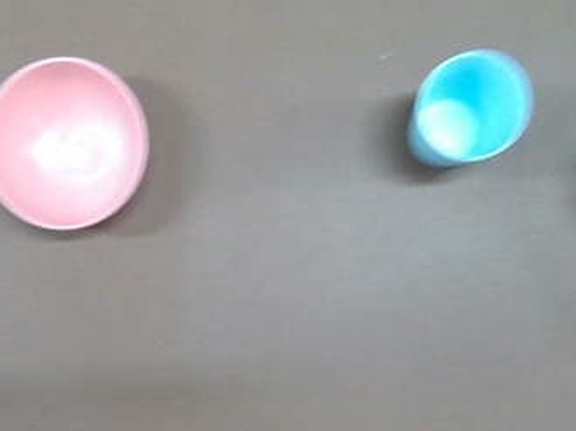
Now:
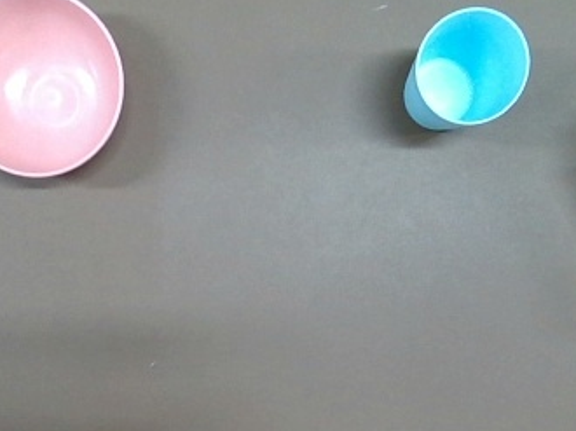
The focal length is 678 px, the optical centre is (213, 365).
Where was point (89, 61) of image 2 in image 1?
[113, 121]
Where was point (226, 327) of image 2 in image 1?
[251, 363]
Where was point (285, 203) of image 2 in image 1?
[302, 243]
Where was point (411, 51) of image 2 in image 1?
[413, 95]
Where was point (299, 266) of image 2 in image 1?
[319, 302]
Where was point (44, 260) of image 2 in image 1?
[76, 307]
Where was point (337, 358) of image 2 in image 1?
[361, 389]
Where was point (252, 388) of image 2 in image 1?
[279, 421]
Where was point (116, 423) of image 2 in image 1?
out of view
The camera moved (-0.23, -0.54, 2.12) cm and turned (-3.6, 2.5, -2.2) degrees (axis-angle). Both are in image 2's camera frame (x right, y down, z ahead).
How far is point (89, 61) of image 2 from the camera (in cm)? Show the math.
Match in image 1: (113, 121)
Lens distortion: small
With the camera's turn undone = (113, 121) rotated by (3.6, -2.5, 2.2) degrees = (90, 65)
Parallax in y = 65 − 61 = 4 px, too small to triangulate
Estimated depth ≈ 53.3 cm
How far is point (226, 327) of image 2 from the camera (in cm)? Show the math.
Match in image 1: (251, 363)
Lens distortion: small
With the camera's turn undone = (251, 363) rotated by (3.6, -2.5, 2.2) degrees = (222, 321)
Parallax in y = 321 − 327 = -6 px, too small to triangulate
Estimated depth ≈ 57.4 cm
